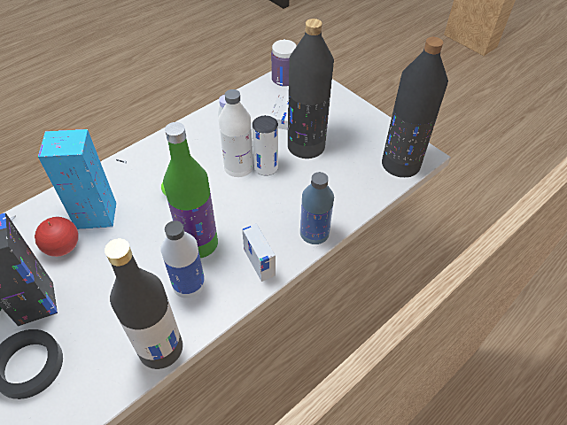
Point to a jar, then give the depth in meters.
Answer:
(281, 61), 1.249 meters

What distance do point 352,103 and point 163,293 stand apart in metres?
0.758

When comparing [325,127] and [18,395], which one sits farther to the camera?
[325,127]

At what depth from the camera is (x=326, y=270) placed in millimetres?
1695

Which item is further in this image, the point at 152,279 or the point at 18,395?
the point at 18,395

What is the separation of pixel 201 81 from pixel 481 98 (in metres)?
1.260

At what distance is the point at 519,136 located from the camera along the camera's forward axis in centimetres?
210.6

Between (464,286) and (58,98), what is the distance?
2.163 meters

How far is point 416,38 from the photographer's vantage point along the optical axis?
100.16 inches

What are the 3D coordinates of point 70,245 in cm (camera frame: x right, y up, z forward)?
(-40.1, -6.3, 95.5)

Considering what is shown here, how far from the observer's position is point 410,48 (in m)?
2.491

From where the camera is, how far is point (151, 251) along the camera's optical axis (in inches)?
39.08

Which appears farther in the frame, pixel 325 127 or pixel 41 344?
pixel 325 127

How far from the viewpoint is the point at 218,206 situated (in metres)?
1.063

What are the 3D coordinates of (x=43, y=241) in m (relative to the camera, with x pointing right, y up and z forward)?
(-0.440, -0.053, 0.932)

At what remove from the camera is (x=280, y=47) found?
1248 millimetres

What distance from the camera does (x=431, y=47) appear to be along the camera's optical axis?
35.29 inches

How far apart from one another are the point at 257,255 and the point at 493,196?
1.308 m
